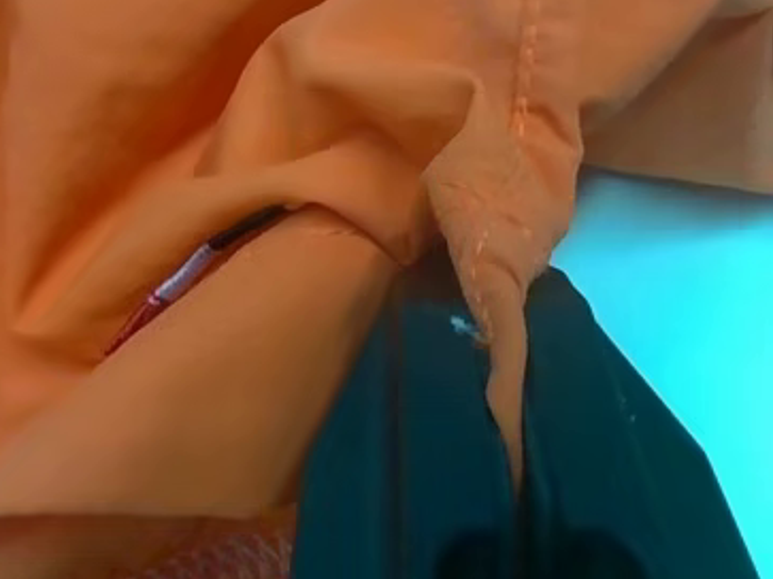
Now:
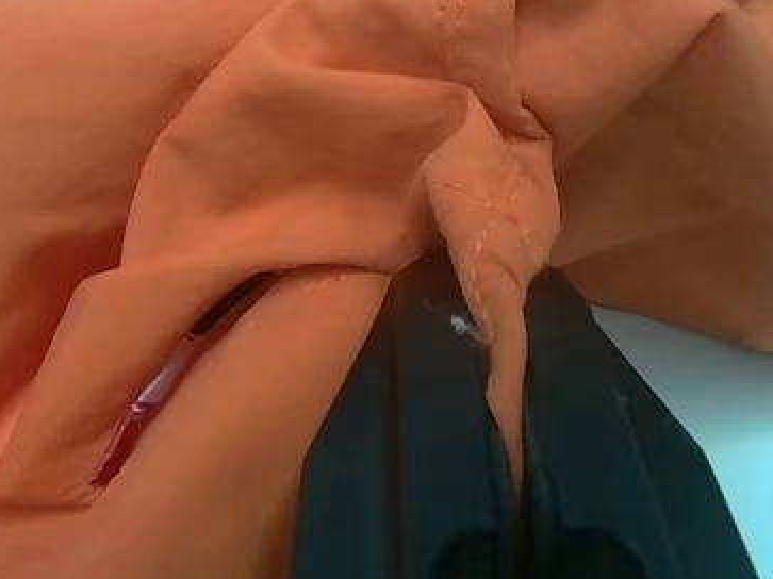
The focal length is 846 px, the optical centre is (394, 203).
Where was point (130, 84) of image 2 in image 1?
out of view
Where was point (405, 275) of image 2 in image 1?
on the gripper
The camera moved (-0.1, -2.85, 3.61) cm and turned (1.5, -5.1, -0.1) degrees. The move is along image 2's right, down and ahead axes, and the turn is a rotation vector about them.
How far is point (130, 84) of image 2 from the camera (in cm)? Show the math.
Match in image 1: out of view, so can't triangulate
Estimated depth ≈ 9.3 cm
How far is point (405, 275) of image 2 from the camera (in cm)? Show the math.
Match in image 1: it moves with the camera, so can't triangulate
Estimated depth ≈ 8.6 cm
